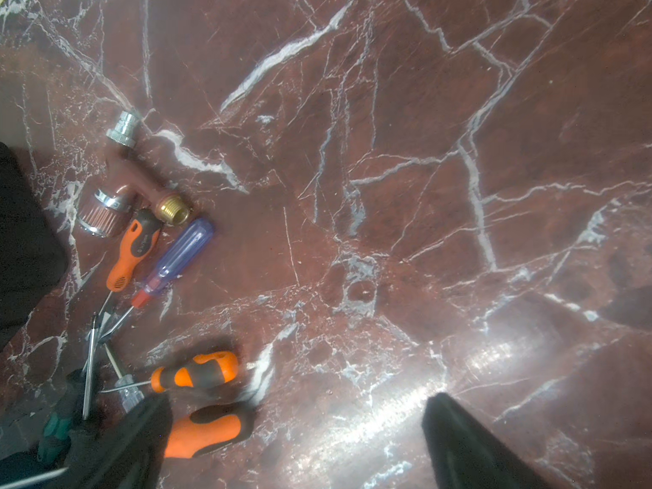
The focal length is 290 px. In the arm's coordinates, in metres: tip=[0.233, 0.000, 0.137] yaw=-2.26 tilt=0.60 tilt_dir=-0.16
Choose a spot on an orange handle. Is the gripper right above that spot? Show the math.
Orange handle: at (139, 241)
Spot straight below the gripper: (352, 325)
Gap right in the image ≈ -0.183 m
Gap up in the image ≈ 0.059 m
Image right, in the arm's axes = (cos(yaw), sin(yaw)) = (cos(-2.26), sin(-2.26)) = (-0.636, -0.772)
Image up, in the arm's axes = (-sin(yaw), cos(yaw)) = (0.772, -0.636)
Move = gap right × image right + gap up × image up = -0.183 × (-0.636, -0.772) + 0.059 × (0.772, -0.636) = (0.162, 0.104) m
Goal = tip + move = (0.233, 0.000) + (0.162, 0.104) = (0.395, 0.104) m
Distance to move = √(0.162² + 0.104²) = 0.193 m
Lined up (within 0.02 m)? 0.193 ≥ 0.02, so no
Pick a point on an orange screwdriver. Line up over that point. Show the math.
Orange screwdriver: at (210, 370)
Spot straight below the gripper: (352, 325)
Gap right in the image ≈ -0.111 m
Gap up in the image ≈ -0.038 m
Image right, in the arm's axes = (cos(yaw), sin(yaw)) = (cos(-2.26), sin(-2.26)) = (-0.636, -0.772)
Image up, in the arm's axes = (-sin(yaw), cos(yaw)) = (0.772, -0.636)
Move = gap right × image right + gap up × image up = -0.111 × (-0.636, -0.772) + (-0.038) × (0.772, -0.636) = (0.041, 0.110) m
Goal = tip + move = (0.233, 0.000) + (0.041, 0.110) = (0.274, 0.110) m
Distance to move = √(0.041² + 0.110²) = 0.117 m
Lined up before the move (within 0.02 m)? 0.117 ≥ 0.02, so no
